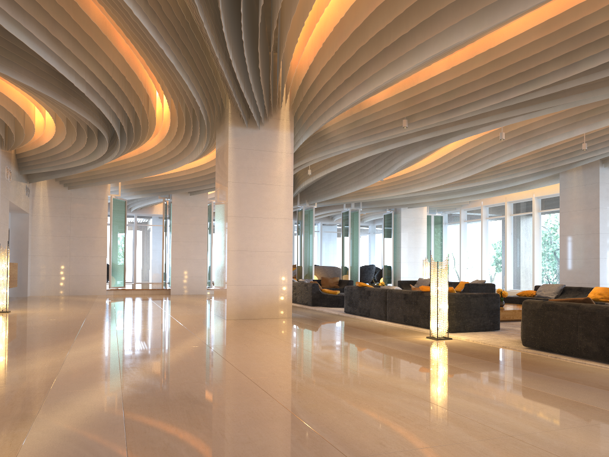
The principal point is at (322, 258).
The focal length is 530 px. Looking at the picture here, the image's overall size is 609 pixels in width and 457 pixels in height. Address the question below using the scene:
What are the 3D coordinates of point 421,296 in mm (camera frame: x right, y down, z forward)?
(1557, 582, 8280)

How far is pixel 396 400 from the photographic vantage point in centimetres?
373

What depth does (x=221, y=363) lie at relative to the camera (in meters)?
5.10

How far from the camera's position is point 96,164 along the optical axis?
1361 centimetres

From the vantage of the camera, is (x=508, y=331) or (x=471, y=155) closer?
(x=508, y=331)

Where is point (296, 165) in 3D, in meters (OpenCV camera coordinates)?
(-0.66, -2.37, 13.32)

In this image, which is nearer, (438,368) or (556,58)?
(438,368)

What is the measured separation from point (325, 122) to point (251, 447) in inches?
303

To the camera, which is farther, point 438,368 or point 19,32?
point 19,32

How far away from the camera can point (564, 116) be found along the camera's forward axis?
9750 millimetres

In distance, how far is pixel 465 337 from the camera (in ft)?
23.6

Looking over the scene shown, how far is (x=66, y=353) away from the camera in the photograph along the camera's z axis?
566cm

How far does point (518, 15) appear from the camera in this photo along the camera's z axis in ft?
19.9

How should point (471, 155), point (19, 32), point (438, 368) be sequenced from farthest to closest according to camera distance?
point (471, 155)
point (19, 32)
point (438, 368)

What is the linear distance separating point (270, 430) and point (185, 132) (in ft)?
33.5

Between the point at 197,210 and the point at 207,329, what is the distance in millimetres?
11481

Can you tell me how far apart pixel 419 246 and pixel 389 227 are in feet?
4.87

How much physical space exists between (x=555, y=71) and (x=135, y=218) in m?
21.6

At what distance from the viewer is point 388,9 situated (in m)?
6.06

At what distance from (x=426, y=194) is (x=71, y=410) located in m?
17.3

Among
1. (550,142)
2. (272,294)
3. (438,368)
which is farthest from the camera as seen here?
(550,142)

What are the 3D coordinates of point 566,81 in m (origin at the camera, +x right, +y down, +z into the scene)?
(3.43, -2.50, 7.41)

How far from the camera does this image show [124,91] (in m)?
8.52
